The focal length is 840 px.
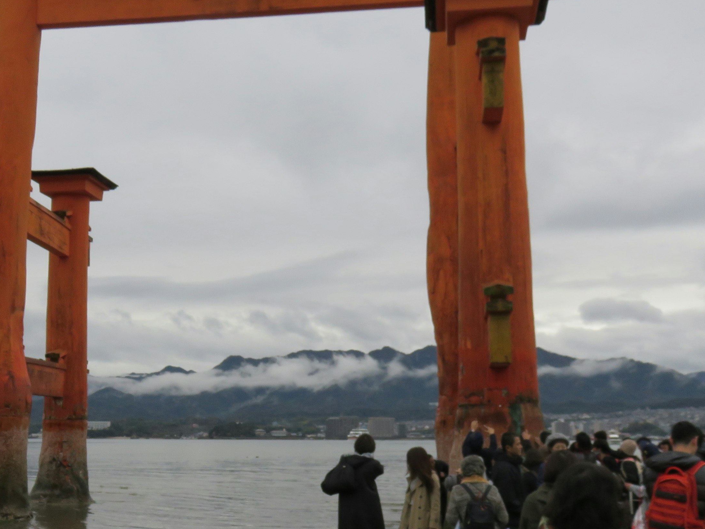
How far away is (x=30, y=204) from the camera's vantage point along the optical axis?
54.3 ft

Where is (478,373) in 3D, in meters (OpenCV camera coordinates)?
(1.90, 1.67, 12.81)

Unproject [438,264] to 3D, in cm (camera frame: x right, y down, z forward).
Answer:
(157, 2, 1560)

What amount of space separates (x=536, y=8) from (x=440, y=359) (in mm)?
6120

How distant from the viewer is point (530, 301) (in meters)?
13.2

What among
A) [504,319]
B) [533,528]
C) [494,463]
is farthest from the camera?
[504,319]

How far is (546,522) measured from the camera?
349 centimetres

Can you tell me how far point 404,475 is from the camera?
46.7 metres

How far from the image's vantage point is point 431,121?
16026 mm

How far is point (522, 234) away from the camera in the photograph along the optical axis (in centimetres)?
1331

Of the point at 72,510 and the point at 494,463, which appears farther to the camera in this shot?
the point at 72,510

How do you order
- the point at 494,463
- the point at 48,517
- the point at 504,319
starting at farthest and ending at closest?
the point at 48,517 > the point at 504,319 > the point at 494,463

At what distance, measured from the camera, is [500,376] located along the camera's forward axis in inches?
499

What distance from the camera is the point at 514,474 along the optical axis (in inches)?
307

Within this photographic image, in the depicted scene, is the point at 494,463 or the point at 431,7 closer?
the point at 494,463

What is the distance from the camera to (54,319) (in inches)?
753

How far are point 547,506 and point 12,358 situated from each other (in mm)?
13384

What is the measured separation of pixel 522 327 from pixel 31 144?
9.52 m

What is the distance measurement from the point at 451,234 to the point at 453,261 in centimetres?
50

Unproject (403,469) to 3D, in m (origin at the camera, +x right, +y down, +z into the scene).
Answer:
(3.29, 13.35, 53.91)

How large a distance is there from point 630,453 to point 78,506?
12521mm

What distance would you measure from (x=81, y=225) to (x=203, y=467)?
33.0m

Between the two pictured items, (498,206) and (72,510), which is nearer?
(498,206)
